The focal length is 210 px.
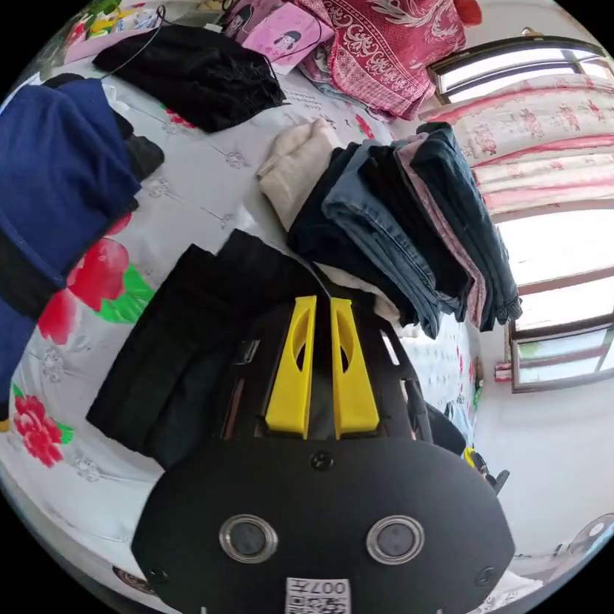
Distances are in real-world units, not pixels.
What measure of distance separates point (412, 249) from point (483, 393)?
8.542 feet

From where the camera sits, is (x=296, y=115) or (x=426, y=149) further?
(x=296, y=115)

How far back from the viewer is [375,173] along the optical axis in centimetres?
23.4

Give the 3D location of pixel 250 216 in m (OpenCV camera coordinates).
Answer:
(-0.088, -0.136, 0.295)

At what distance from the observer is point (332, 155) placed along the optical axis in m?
0.374

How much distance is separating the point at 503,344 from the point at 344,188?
2.329 meters

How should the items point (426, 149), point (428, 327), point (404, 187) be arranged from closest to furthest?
1. point (426, 149)
2. point (404, 187)
3. point (428, 327)

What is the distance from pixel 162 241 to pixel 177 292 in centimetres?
7.0

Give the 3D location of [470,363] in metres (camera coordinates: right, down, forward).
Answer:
(1.520, 0.551, 1.532)

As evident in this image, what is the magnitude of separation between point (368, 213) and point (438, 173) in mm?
98

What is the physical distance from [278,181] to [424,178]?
20.7 cm

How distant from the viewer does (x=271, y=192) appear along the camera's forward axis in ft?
0.947

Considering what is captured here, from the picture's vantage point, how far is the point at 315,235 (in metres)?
0.271

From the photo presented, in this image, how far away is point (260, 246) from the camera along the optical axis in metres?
0.283

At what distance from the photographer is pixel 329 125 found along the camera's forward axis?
420mm

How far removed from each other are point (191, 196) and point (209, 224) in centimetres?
4.9

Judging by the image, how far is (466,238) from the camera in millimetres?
217

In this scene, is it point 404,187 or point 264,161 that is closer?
point 404,187

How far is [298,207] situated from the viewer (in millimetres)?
304

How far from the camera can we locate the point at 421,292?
316 millimetres

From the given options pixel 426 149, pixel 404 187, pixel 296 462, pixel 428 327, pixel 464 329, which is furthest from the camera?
pixel 464 329

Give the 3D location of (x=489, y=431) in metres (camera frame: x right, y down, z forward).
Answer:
(1.827, 1.325, 1.377)
